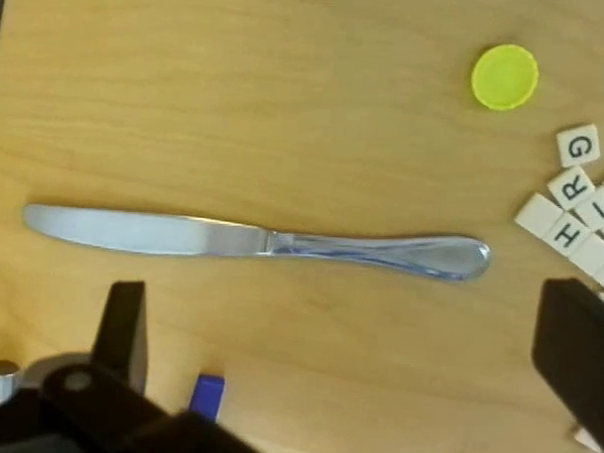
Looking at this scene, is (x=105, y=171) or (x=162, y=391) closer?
(x=105, y=171)

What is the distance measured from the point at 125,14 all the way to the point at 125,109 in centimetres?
4.7

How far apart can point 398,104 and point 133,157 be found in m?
0.139

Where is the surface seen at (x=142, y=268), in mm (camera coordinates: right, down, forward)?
(-88, 23, 393)

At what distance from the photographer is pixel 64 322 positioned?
0.399 metres

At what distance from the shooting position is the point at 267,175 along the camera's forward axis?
38.4 centimetres

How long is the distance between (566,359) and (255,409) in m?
0.296

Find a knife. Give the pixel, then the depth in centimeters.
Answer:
(213, 237), 38.6 centimeters

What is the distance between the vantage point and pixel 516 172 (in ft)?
1.309

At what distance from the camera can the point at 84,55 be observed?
353 mm

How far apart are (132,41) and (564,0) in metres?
0.213

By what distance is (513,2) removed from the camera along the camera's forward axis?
14.58 inches

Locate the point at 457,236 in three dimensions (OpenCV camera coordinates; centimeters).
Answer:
(8.2, 0.5, 40.3)

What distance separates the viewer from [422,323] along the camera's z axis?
422 millimetres

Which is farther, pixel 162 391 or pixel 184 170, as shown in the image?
pixel 162 391

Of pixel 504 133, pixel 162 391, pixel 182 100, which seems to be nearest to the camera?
pixel 182 100

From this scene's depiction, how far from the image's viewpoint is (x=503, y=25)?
373 mm

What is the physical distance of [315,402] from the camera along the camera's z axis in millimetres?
431
